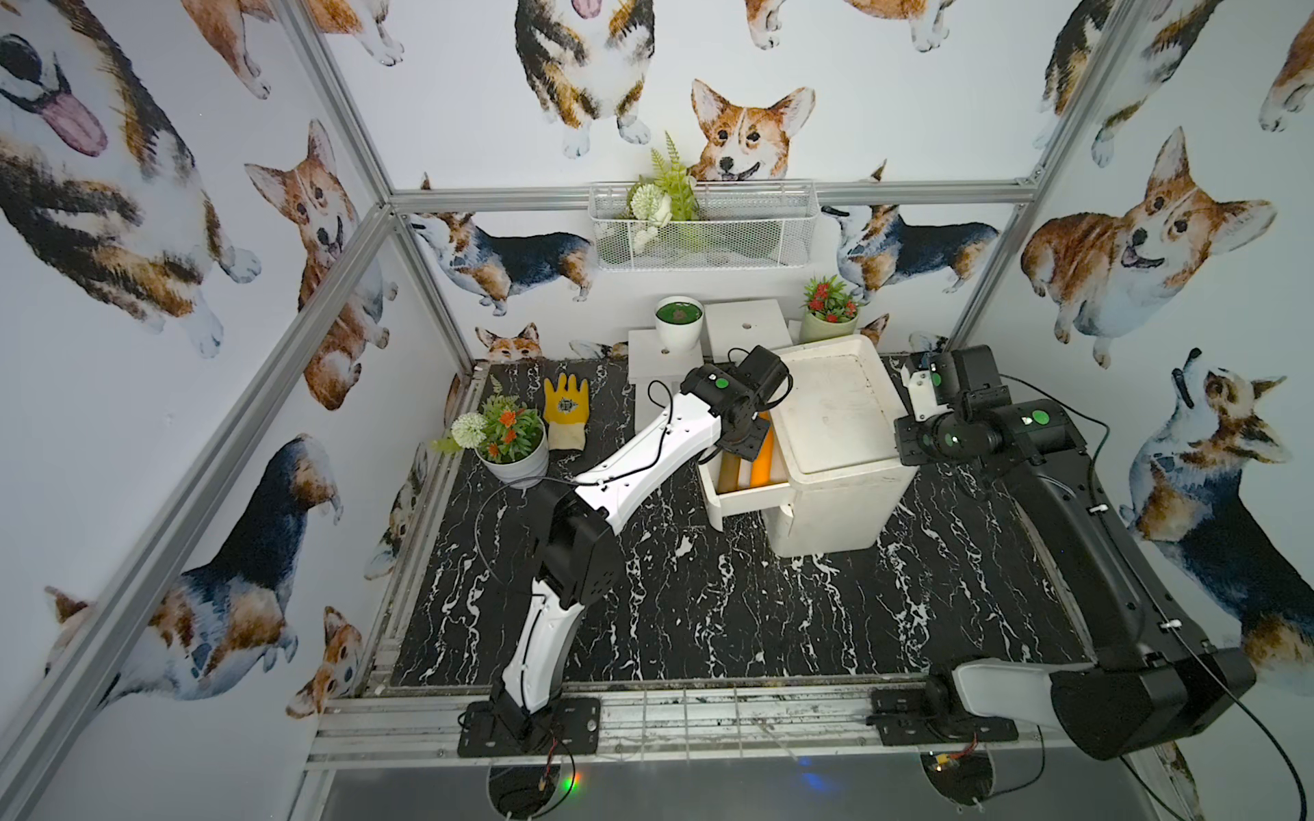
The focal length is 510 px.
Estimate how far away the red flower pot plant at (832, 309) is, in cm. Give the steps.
Real size ~ 10.7 cm
Edges: (803, 309), (860, 309)
Size in pixels = 860 - 803 = 57 px
Distance = focal length * real size / size in pixels = 510 * 10.7 / 57 = 95.7 cm
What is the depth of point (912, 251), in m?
1.07
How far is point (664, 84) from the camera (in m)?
0.83
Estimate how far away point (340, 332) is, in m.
0.81
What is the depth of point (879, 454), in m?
0.78
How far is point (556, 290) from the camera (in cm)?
111.2
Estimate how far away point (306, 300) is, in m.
0.74
